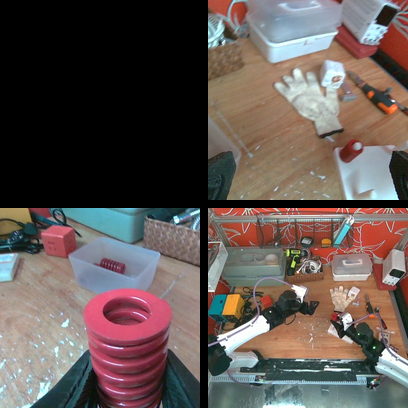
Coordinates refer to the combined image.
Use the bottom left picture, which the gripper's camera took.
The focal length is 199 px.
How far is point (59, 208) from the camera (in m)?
0.64
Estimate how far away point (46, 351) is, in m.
0.29
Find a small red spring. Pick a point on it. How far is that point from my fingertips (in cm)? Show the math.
Where the fingertips would meet: pixel (130, 358), depth ≈ 9.6 cm
Small red spring: pixel (113, 265), depth ≈ 42.8 cm
Forward = object depth − fingertip depth = 42.8 − 9.6 = 33.2 cm
Right of the fingertips ≈ -3.3 cm
Down from the fingertips ≈ -8.5 cm
Total distance = √(forward² + right² + down²) = √(33.2² + (-3.3)² + (-8.5)²) = 34.4 cm
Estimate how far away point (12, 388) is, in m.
0.24
